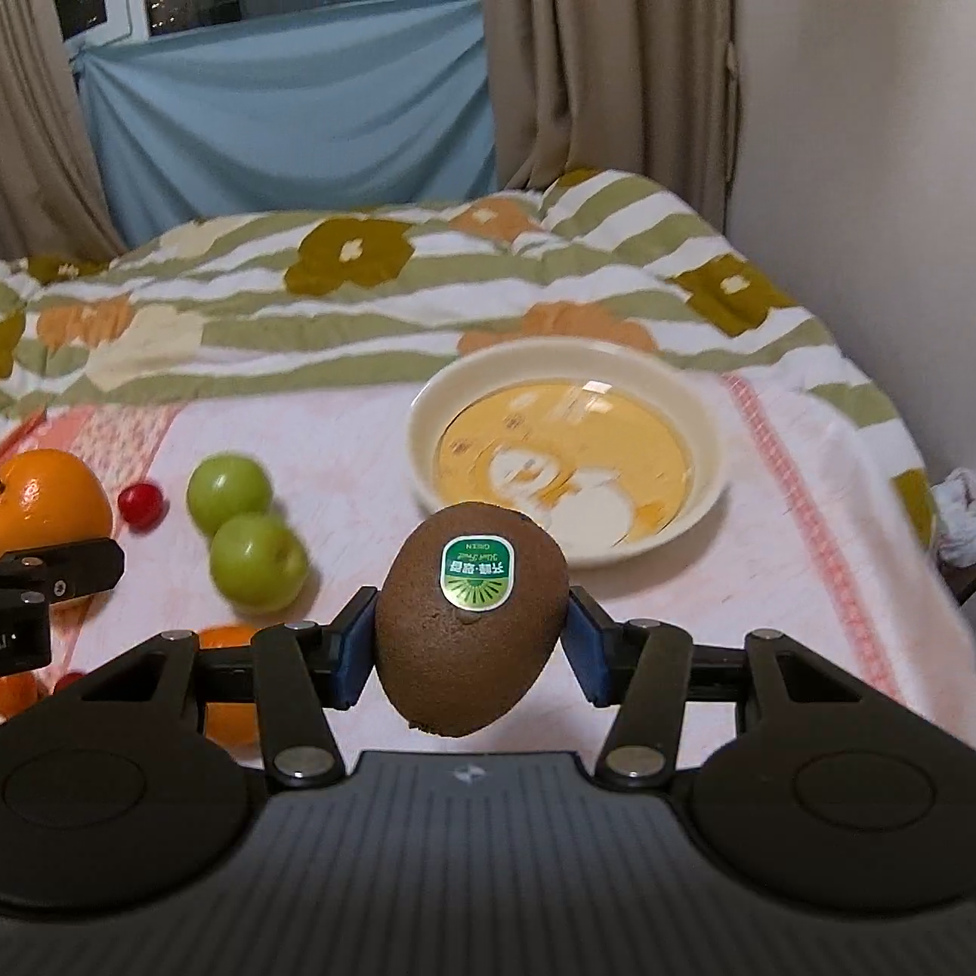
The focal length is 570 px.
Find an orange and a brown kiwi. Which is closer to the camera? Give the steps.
Orange: pixel (41, 503), depth ≈ 15.1 cm
Brown kiwi: pixel (471, 643), depth ≈ 11.5 cm
Depths: 11.5 < 15.1
Closer: brown kiwi
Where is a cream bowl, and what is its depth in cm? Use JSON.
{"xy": [702, 454], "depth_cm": 33.4}
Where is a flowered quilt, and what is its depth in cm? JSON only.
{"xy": [384, 295], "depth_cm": 89.8}
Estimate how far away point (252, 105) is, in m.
1.231
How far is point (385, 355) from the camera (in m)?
0.783
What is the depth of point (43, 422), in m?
0.442
